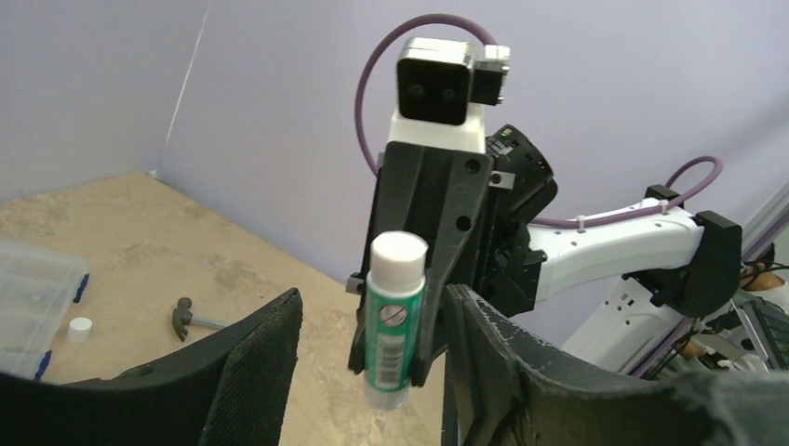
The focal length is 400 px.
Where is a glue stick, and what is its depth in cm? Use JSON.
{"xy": [398, 248], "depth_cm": 13.4}
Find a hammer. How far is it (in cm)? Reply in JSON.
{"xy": [184, 320], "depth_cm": 51.8}
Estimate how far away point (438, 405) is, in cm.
64.6
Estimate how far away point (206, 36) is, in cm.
74.6
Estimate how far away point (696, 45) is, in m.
0.620
